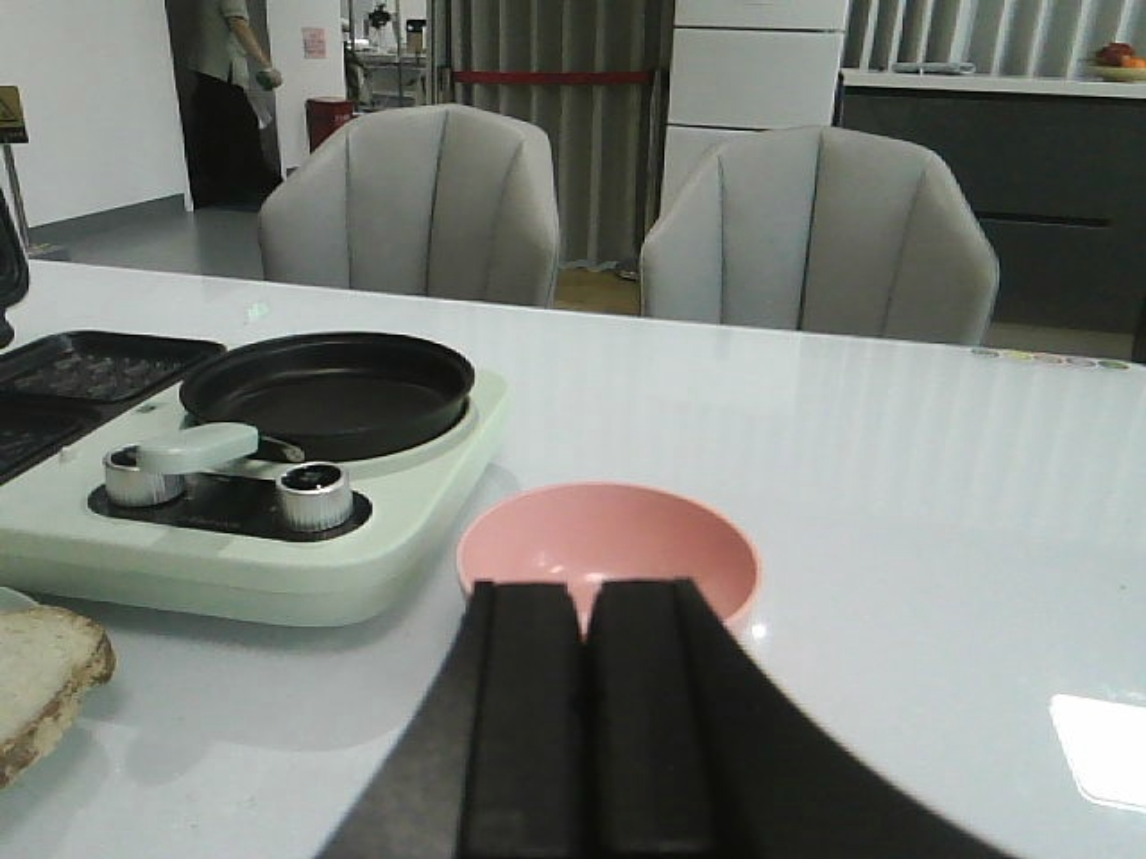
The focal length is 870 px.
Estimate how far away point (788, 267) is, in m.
1.307
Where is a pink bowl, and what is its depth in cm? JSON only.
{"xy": [609, 546], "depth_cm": 43.6}
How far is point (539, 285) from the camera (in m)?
1.261
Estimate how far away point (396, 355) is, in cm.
57.9
